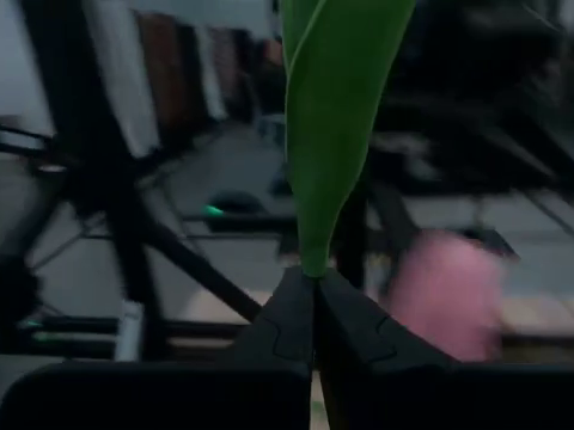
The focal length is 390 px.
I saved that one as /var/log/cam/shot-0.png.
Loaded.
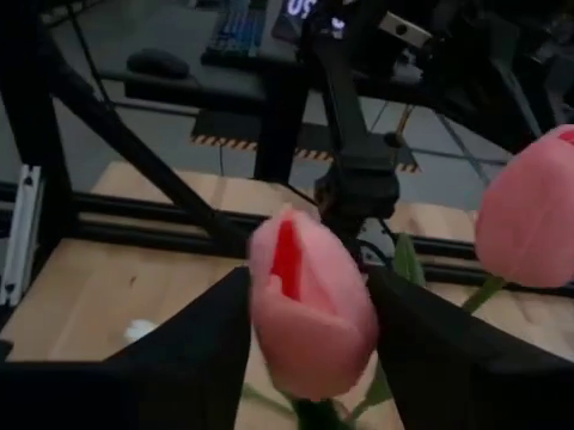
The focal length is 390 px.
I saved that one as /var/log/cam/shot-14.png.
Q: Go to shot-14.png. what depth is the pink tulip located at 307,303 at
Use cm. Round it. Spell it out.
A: Nine centimetres.
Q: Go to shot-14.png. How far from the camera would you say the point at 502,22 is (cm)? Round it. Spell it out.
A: Twenty-two centimetres.
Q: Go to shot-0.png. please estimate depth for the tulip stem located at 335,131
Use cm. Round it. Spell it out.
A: Nine centimetres.
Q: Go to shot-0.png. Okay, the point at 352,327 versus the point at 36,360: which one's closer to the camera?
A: The point at 352,327.
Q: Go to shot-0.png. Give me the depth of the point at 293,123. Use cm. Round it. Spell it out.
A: Nine centimetres.
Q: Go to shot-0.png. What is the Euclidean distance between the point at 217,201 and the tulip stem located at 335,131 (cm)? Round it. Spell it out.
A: Eighty-three centimetres.
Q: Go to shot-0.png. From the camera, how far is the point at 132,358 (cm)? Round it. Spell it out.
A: Forty-nine centimetres.
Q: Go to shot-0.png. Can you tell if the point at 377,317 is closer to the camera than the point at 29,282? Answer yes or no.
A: Yes.
